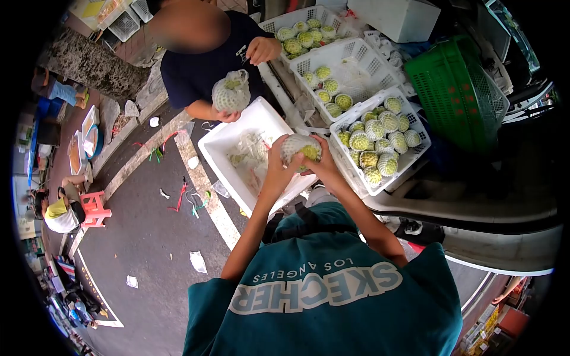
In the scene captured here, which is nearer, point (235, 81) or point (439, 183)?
point (235, 81)

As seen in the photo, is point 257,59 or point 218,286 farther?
point 257,59

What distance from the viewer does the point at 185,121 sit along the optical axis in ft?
4.372

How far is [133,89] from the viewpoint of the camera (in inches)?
41.87

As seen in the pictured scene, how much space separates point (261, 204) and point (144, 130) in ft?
5.771

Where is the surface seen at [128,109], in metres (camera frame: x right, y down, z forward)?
(-1.510, -0.611, 1.105)

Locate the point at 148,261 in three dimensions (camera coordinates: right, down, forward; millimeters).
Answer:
(-1458, 891, 1277)

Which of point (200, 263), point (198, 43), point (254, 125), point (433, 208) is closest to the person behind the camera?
point (198, 43)

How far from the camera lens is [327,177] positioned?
0.373 m

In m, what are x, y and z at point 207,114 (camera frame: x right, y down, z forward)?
(-0.253, -0.184, 0.489)

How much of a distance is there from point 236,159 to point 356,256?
957 millimetres

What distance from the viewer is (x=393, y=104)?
2.465 feet

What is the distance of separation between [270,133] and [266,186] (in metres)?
0.853

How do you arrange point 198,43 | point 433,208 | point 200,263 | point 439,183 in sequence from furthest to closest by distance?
point 200,263 → point 439,183 → point 433,208 → point 198,43

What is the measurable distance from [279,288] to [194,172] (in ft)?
4.421

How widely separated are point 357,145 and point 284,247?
0.583 metres

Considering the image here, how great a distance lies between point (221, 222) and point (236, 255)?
43.29 inches

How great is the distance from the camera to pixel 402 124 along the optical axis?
77.5 cm

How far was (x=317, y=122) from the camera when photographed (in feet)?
2.950

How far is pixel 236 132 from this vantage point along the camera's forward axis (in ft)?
3.084

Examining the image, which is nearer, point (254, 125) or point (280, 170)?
point (280, 170)

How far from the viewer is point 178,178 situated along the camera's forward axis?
133.6cm

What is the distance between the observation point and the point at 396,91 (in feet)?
2.396
